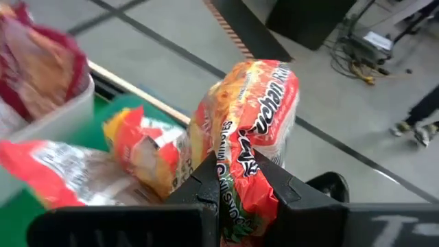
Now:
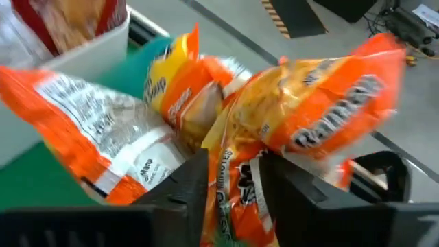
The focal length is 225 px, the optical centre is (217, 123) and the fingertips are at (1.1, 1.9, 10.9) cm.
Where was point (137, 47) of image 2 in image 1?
[106, 102]
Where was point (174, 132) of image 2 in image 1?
[136, 180]
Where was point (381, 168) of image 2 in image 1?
[326, 187]
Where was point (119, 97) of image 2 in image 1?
[93, 153]
